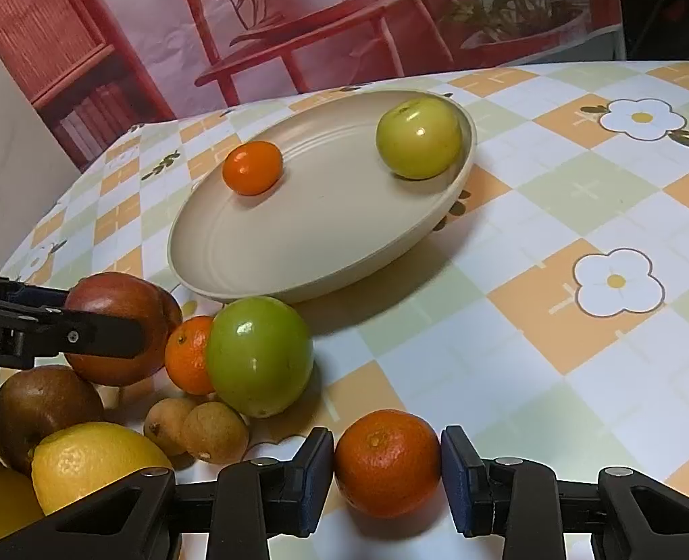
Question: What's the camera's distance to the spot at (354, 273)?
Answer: 22.5 cm.

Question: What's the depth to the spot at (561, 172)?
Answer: 25.4 cm.

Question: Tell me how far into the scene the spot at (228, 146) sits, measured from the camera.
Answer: 45.2 cm.

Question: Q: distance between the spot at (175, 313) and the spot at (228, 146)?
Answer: 24.4 cm.

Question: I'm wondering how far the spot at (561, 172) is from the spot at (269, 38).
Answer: 74.7 cm.

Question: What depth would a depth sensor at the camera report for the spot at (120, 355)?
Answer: 21.9 cm.

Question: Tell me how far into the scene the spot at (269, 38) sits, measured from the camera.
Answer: 84.2 cm.

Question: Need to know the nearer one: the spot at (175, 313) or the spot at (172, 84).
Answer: The spot at (175, 313).

